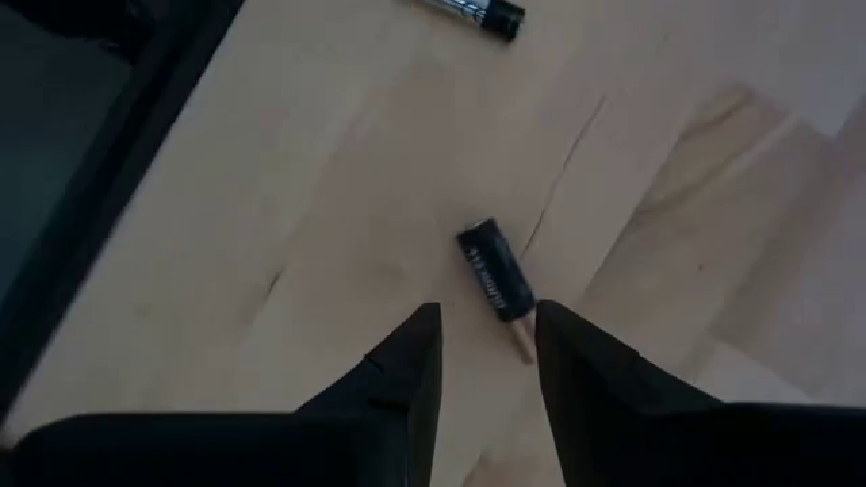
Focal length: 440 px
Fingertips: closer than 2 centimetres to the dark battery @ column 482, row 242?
No.
